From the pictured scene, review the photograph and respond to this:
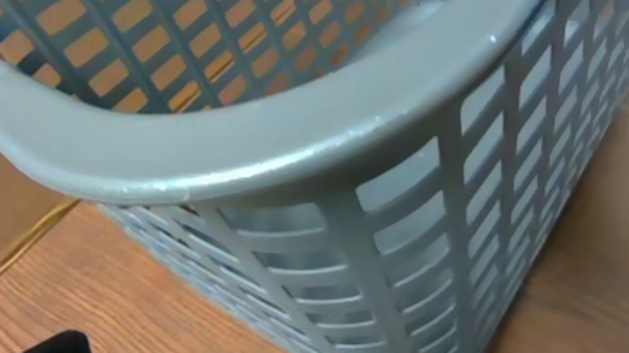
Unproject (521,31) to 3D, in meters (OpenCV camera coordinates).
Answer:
(0.043, -0.030, 0.112)

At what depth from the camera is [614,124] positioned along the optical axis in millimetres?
416

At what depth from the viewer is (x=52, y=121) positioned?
0.412ft

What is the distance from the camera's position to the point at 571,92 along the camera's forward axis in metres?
0.25

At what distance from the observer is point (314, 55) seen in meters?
0.49

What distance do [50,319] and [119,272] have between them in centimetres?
6.1

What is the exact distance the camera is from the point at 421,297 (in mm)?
193

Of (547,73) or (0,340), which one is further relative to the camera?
(0,340)

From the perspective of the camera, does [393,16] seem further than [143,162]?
Yes

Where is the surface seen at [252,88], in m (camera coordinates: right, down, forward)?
(-0.048, -0.070, 0.447)

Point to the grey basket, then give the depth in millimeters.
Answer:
[316, 130], 100 millimeters

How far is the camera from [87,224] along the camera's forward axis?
0.52m

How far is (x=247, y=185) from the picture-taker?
100 mm

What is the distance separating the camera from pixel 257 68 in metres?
0.45

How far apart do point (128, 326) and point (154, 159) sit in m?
0.36

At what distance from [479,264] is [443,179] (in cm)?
8.1

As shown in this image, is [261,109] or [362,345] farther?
[362,345]

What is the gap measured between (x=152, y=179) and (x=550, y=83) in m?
0.17
